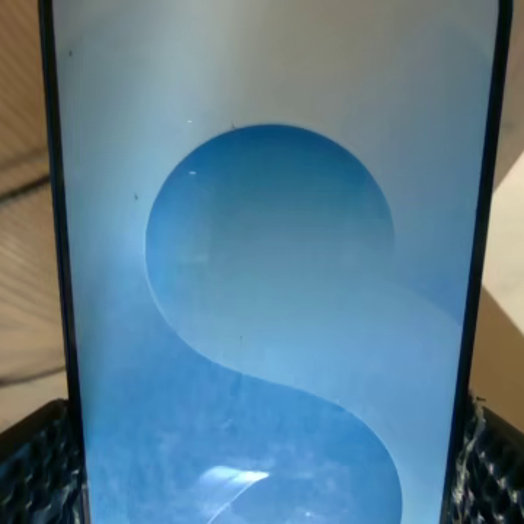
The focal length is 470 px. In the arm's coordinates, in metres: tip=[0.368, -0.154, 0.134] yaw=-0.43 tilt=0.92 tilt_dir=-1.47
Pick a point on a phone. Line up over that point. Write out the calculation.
Phone: pixel (274, 125)
Spot straight below the gripper: (268, 430)
Offset right in the image ~ 0.024 m
Offset up in the image ~ 0.042 m
Image right, in the arm's axes = (cos(yaw), sin(yaw)) = (cos(-0.43), sin(-0.43)) = (0.909, -0.417)
Image up, in the arm's axes = (-sin(yaw), cos(yaw)) = (0.417, 0.909)
Move = offset right * image right + offset up * image up = 0.024 * (0.909, -0.417) + 0.042 * (0.417, 0.909) = (0.039, 0.028) m
Target = tip + move = (0.368, -0.154) + (0.039, 0.028) = (0.407, -0.126) m
Distance to move = sqrt(0.039**2 + 0.028**2) = 0.048 m
Lined up to begin with (within 0.02 m)? 0.048 >= 0.02, so no
